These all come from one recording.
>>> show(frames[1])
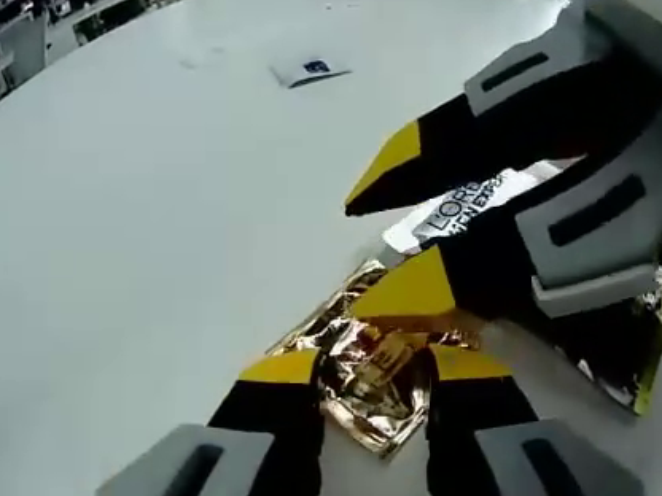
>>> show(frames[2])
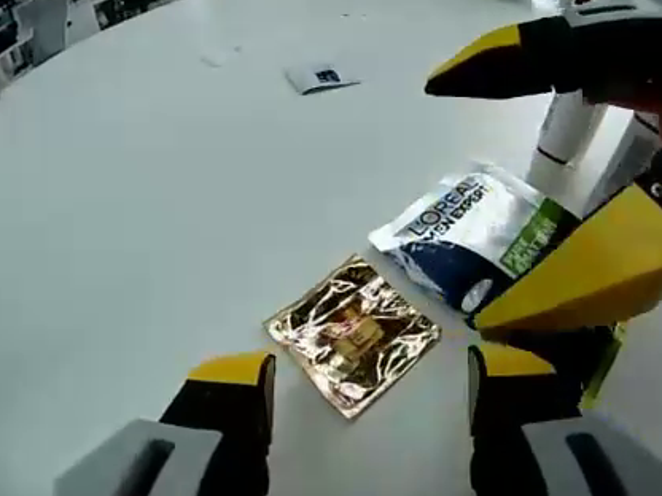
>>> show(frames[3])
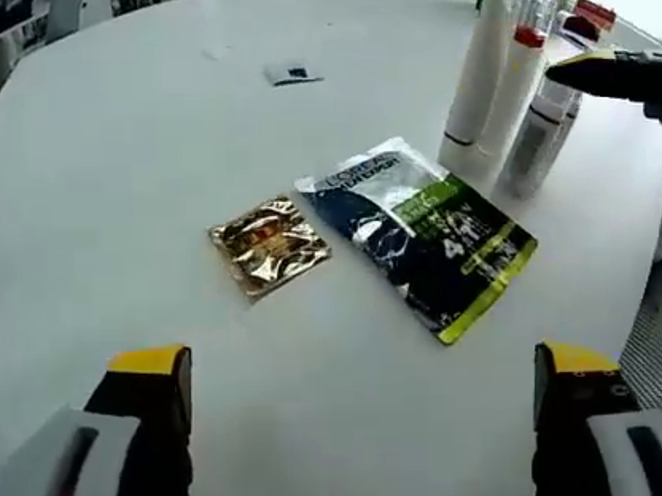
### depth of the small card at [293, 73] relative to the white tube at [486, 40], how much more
198 mm.

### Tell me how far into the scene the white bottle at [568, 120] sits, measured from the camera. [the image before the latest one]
156 mm.

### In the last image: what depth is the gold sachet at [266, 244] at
222 mm.

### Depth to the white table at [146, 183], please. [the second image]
231 mm.

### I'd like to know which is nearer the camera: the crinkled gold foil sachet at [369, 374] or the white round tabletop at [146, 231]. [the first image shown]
The crinkled gold foil sachet.

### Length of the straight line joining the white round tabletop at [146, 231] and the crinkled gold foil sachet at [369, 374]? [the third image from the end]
147 mm.

